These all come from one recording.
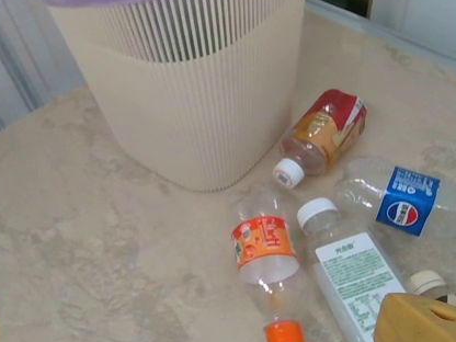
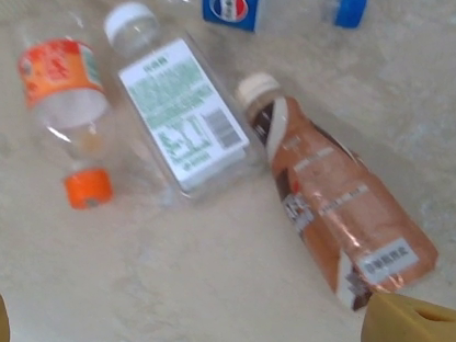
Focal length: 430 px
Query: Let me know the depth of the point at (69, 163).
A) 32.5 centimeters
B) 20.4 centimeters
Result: A)
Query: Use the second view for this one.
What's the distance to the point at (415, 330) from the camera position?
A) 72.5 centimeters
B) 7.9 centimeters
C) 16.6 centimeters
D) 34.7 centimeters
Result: B)
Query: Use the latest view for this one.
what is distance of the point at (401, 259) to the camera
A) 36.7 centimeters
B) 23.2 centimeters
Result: B)
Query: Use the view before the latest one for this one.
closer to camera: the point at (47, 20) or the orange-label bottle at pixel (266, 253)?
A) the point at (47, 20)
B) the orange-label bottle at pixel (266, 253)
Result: B)
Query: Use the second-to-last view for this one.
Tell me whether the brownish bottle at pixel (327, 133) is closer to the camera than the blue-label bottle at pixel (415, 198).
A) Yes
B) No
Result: B)
